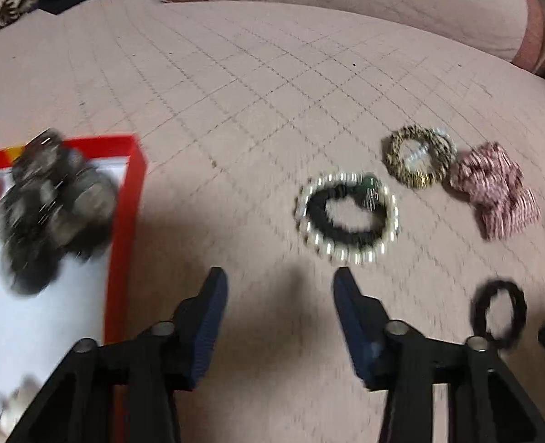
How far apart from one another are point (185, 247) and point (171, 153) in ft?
0.239

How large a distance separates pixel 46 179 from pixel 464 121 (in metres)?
0.358

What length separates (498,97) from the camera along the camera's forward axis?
0.264m

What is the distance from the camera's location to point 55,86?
0.727 ft

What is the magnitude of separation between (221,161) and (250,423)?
16.5 centimetres

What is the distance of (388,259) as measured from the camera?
0.168 metres

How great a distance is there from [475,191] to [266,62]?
0.728 ft

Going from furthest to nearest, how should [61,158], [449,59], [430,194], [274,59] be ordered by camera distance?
1. [449,59]
2. [274,59]
3. [430,194]
4. [61,158]

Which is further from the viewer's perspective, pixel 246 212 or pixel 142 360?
pixel 246 212

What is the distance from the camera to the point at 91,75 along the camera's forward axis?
23.0 cm

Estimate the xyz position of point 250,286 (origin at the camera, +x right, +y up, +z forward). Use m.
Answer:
(-0.013, -0.037, 0.155)

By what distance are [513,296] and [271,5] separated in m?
0.461

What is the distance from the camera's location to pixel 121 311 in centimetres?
13.3

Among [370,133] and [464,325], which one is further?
[370,133]

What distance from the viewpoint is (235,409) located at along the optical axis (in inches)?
4.87

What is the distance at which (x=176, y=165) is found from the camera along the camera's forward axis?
0.607 ft

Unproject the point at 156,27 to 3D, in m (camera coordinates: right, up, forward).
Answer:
(-0.156, 0.249, 0.279)

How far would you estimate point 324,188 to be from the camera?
0.178 metres

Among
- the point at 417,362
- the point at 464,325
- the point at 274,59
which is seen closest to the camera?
the point at 417,362

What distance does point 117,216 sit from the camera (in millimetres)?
133

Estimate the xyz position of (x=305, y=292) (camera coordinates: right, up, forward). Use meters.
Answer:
(0.018, -0.041, 0.156)

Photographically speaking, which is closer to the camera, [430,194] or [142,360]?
[142,360]

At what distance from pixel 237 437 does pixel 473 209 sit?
23.3 centimetres
